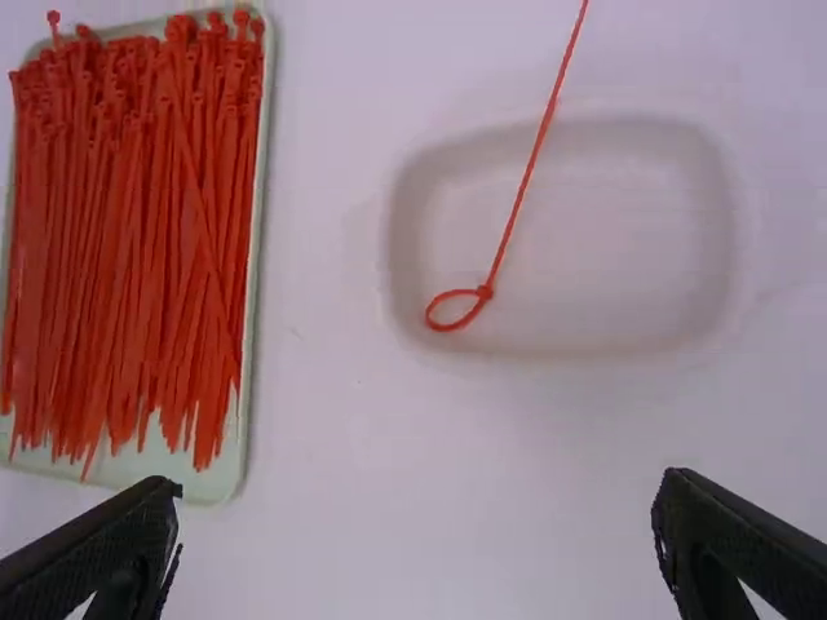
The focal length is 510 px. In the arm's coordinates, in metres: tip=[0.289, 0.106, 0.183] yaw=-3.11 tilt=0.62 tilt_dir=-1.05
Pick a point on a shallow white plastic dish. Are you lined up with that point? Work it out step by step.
Shallow white plastic dish: at (213, 485)
Spot straight below the gripper: (537, 404)
Error right in the image ~ -0.231 m
Error up in the image ~ -0.063 m
Image right, in the arm's axes = (cos(yaw), sin(yaw)) = (cos(-3.11), sin(-3.11)) = (-1.000, -0.032)
Image up, in the arm's axes = (-sin(yaw), cos(yaw)) = (0.032, -1.000)
Move = error right * image right + error up * image up = -0.231 * (-1.000, -0.032) + (-0.063) * (0.032, -1.000) = (0.229, 0.070) m
Goal = tip + move = (0.289, 0.106) + (0.229, 0.070) = (0.518, 0.176) m
Distance to move = sqrt(0.229**2 + 0.070**2) = 0.239 m
Lined up (within 0.02 m)? 0.239 >= 0.02, so no
